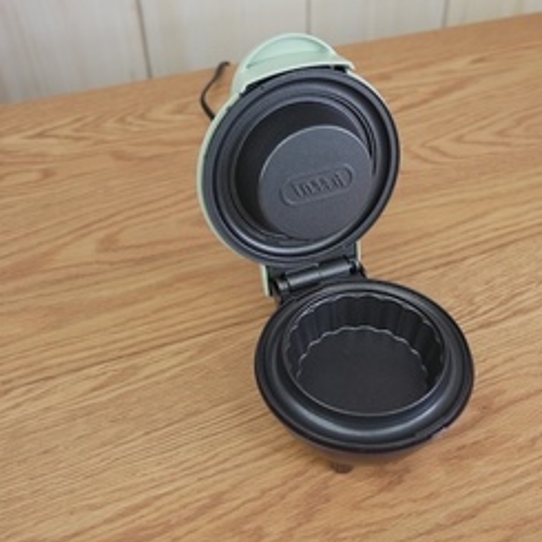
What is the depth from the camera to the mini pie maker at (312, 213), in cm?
44.2
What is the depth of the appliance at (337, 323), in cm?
44.2
